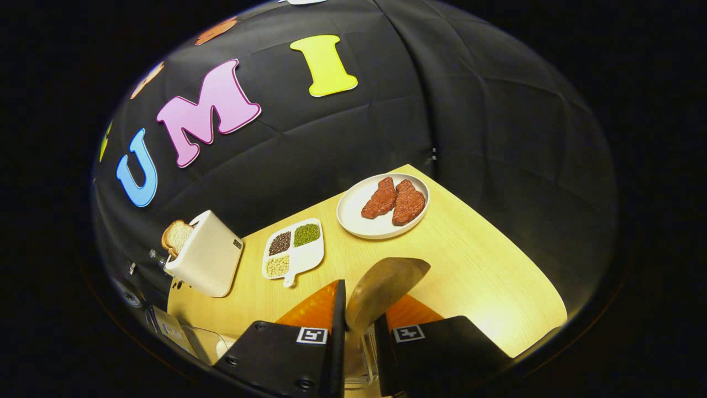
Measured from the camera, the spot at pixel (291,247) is 0.36 m away.
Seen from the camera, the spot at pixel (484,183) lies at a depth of 0.60 m.
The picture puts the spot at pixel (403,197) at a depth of 0.36 m.
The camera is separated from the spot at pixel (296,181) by 0.56 m.
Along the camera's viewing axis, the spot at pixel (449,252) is 0.24 m out.
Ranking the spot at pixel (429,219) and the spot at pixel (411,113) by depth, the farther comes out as the spot at pixel (411,113).
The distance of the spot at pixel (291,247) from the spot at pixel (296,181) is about 0.29 m.
